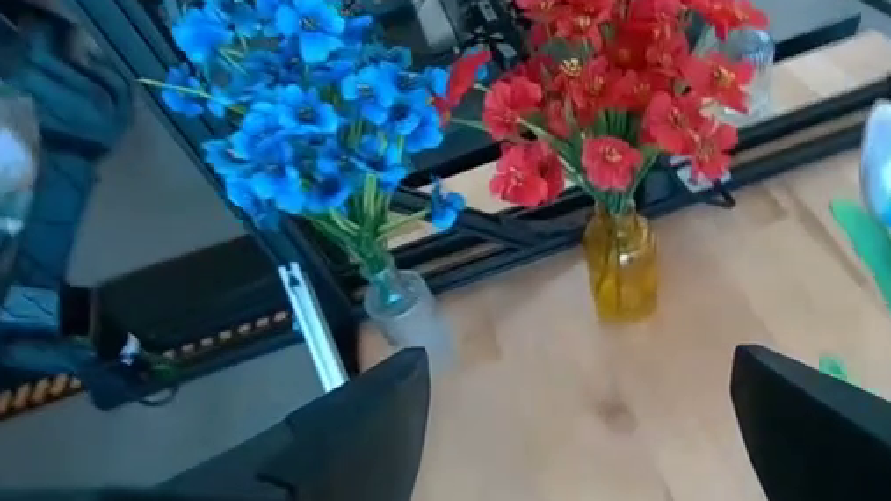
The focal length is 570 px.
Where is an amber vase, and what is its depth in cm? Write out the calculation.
Pixel: (621, 268)
Edge pixels: (588, 265), (656, 258)
Apparent size = sqrt((656 - 588)**2 + (265 - 258)**2) = 68 px
Physical size ~ 6.0 cm
Depth = focal length * physical size / apparent size = 570 * 6.0 / 68 = 50.3 cm
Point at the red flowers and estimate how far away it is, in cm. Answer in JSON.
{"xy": [621, 64], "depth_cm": 32.9}
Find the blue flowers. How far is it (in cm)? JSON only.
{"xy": [313, 81], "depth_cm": 31.9}
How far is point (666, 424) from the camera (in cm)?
48.1
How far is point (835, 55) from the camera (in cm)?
74.4
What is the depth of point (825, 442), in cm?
7.8
